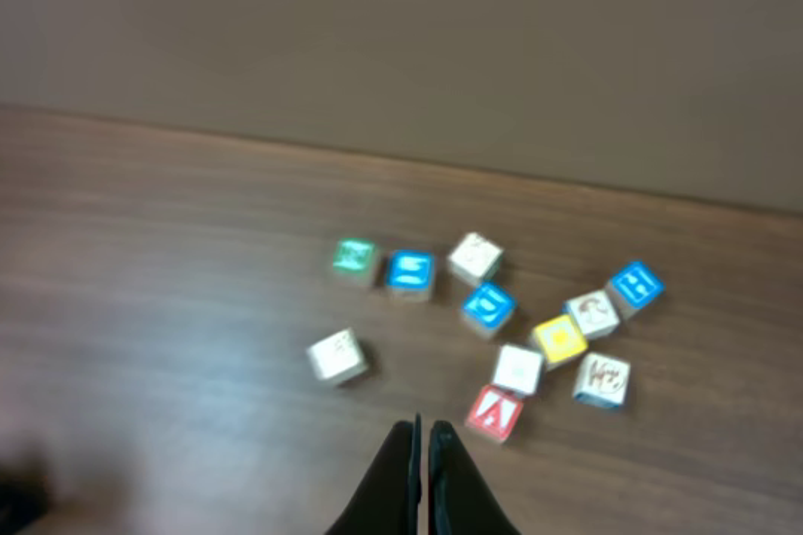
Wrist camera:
<question>Could you estimate how far the white picture cube @ (473, 259) is from the camera?
A: 39.6 cm
B: 20.3 cm</question>
<answer>A: 39.6 cm</answer>
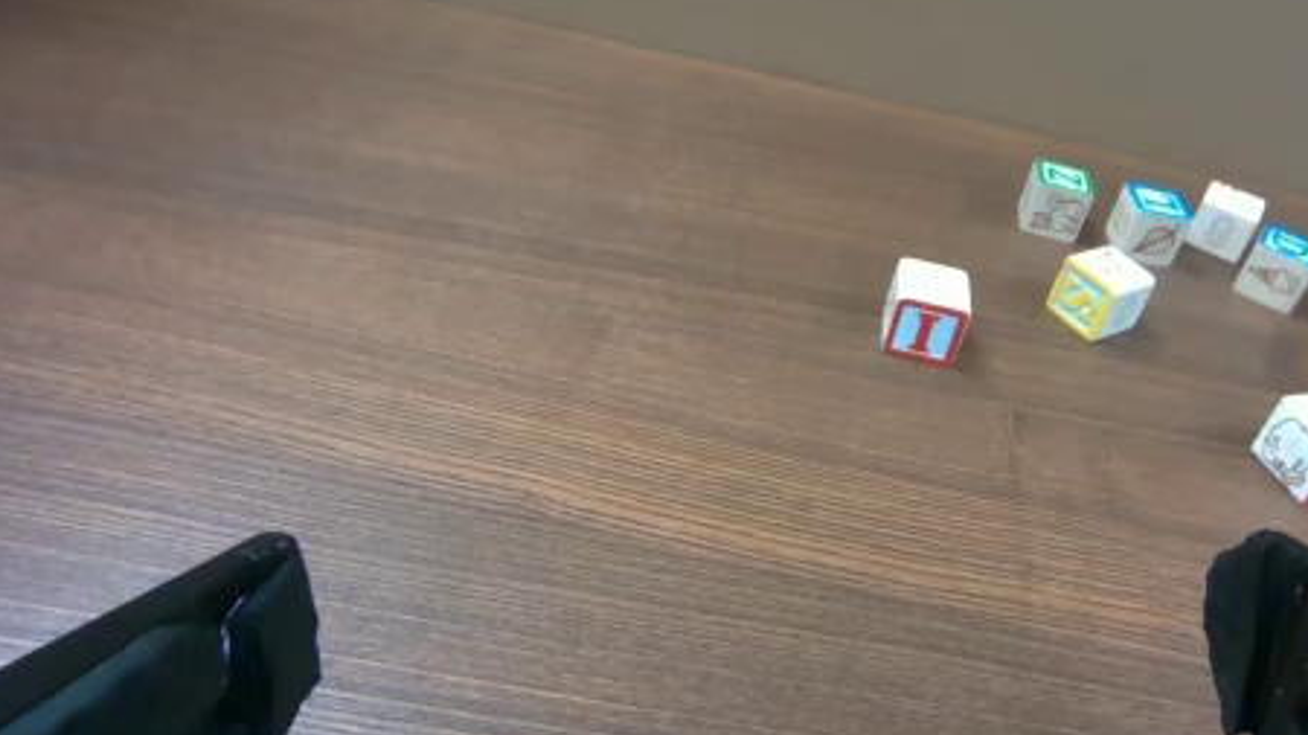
<question>Could you estimate how far the baseball cube @ (1097, 300) is from the camera?
A: 42.4 cm
B: 18.8 cm
C: 28.2 cm</question>
<answer>A: 42.4 cm</answer>
